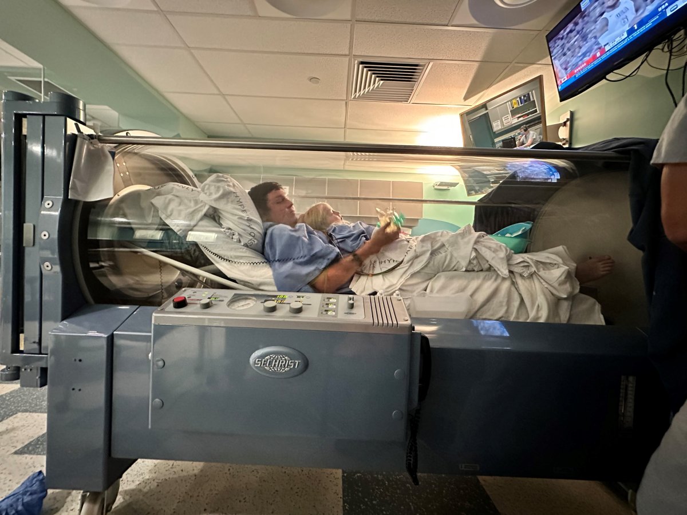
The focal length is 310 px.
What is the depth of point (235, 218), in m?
1.057
